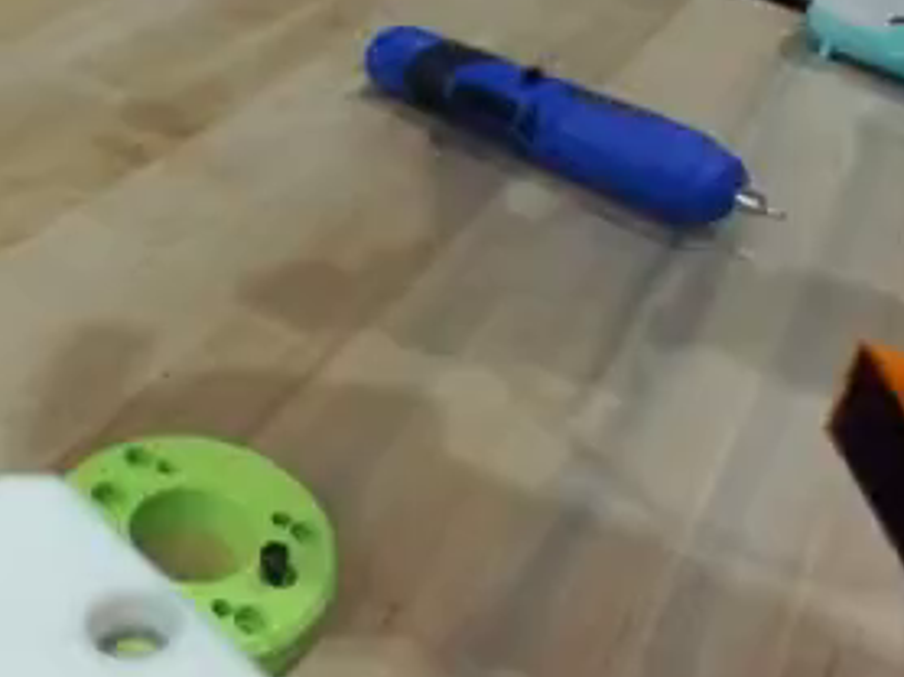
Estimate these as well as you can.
Roughly how long would you say the blue screwdriver is, in m?
0.229 meters

Let me know the depth of the blue screwdriver. Use m.
0.576 meters

How wide is the blue screwdriver, so I know how far to open the claw, in m?
0.043 meters

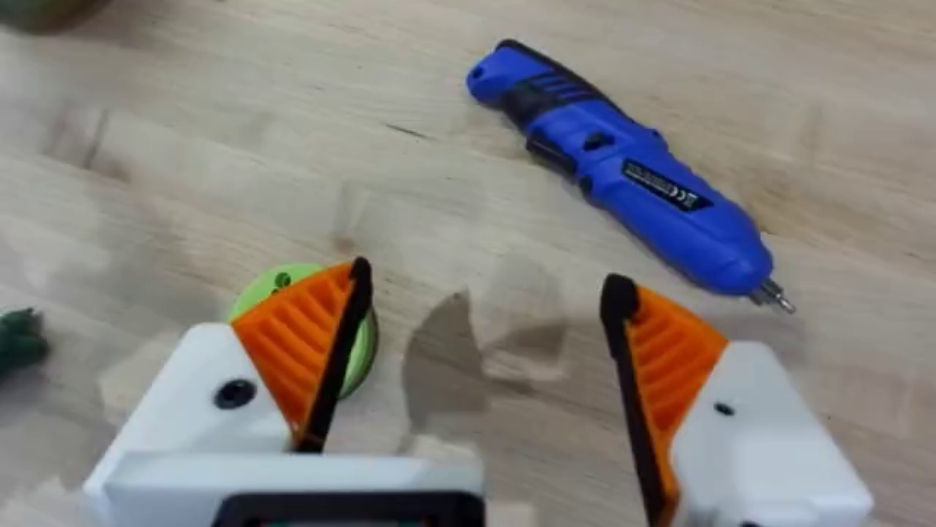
Let me know the depth of the blue screwdriver. Use m.
0.298 meters

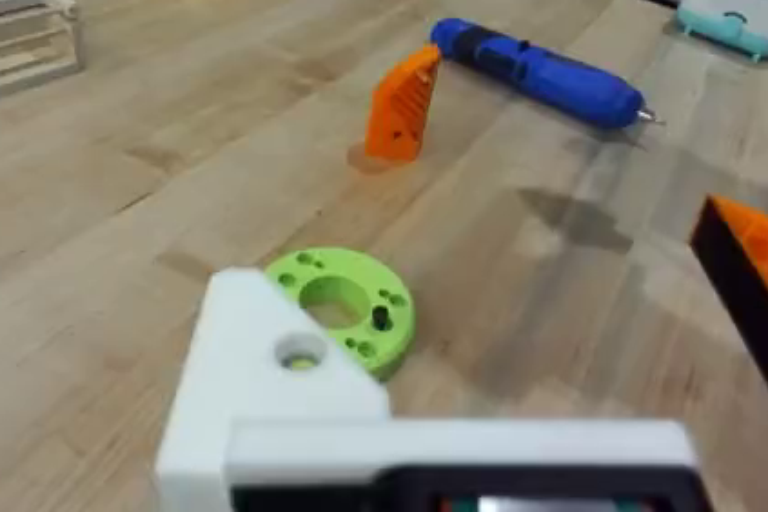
Let me know the depth of the blue screwdriver. Use m.
0.574 meters

